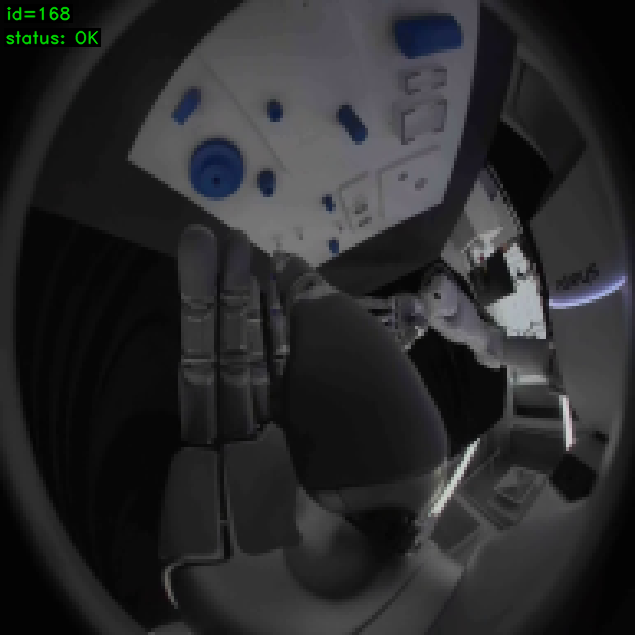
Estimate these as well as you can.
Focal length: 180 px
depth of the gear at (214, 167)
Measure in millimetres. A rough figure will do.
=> About 138 mm
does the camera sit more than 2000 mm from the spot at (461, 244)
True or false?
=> False
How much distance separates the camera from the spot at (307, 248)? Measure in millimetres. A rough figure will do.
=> About 352 mm
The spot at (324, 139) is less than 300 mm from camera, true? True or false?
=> True
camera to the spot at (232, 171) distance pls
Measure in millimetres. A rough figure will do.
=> About 152 mm
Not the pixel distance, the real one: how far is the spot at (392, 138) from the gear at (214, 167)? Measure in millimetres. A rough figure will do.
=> About 222 mm
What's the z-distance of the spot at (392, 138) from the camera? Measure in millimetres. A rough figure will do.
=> About 178 mm
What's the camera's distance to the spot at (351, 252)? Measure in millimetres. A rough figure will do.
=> About 419 mm
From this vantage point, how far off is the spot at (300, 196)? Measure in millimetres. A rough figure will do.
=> About 236 mm
